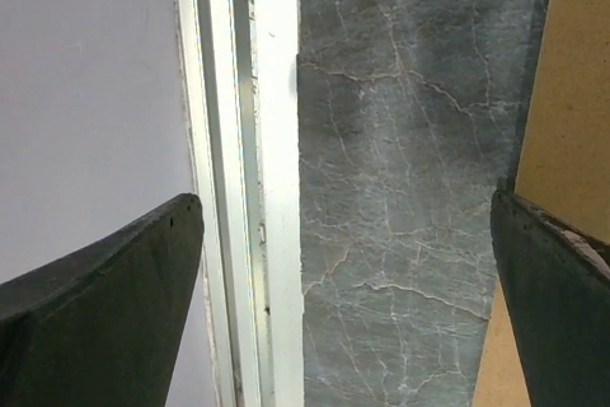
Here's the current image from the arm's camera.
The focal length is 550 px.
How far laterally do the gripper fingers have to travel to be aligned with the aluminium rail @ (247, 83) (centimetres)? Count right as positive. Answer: -3.6
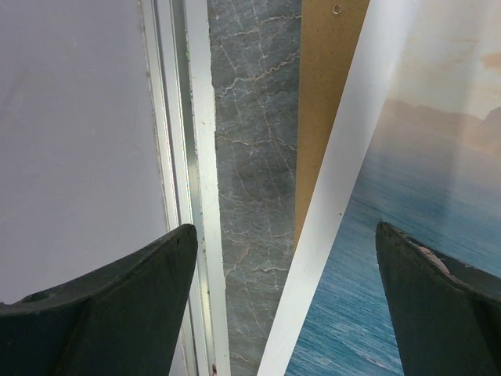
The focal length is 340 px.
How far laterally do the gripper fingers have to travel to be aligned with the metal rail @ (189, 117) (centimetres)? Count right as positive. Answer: -5.4
